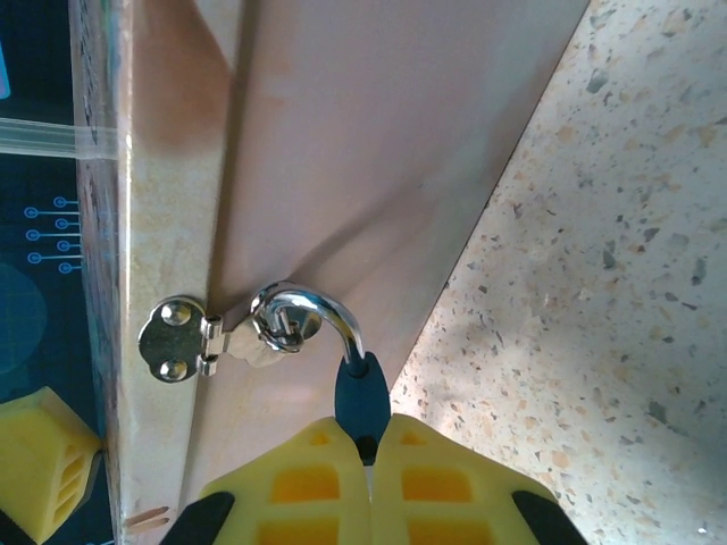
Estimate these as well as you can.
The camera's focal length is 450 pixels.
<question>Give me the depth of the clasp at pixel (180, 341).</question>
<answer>8.4 centimetres</answer>
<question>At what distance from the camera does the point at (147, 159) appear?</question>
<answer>6.1 centimetres</answer>
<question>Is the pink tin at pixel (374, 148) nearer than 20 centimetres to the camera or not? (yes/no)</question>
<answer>yes</answer>
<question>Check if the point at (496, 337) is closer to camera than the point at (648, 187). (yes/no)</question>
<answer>no</answer>
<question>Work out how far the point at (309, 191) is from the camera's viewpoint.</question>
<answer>7.8 centimetres</answer>
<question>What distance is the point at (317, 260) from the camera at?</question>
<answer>9.0 centimetres</answer>
